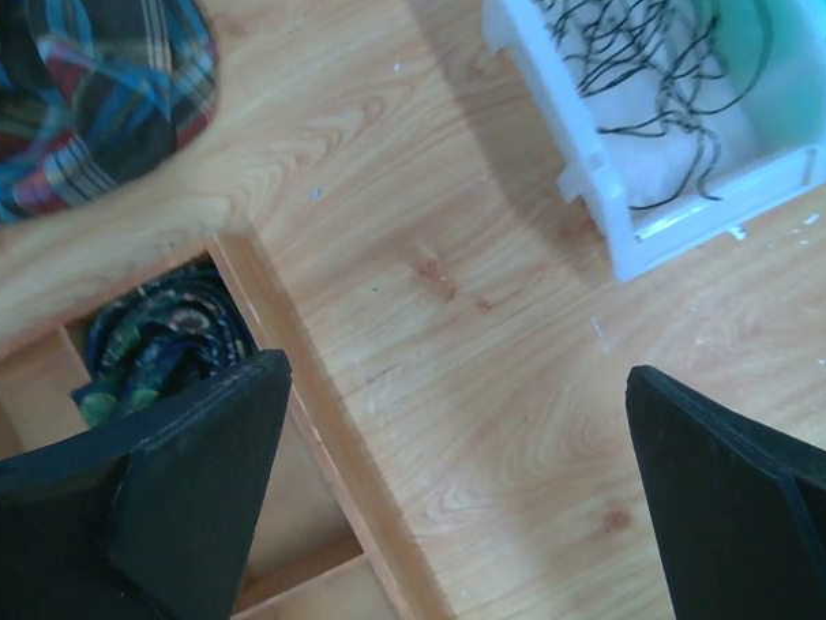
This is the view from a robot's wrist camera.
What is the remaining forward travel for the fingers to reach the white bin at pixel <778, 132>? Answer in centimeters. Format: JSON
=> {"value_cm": 17.8}
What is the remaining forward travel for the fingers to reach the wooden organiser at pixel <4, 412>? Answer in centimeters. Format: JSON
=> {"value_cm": 7.5}
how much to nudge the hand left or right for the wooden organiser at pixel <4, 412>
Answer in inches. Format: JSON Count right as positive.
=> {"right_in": -10.1}
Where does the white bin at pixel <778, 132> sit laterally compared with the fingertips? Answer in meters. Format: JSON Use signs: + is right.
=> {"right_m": 0.161}
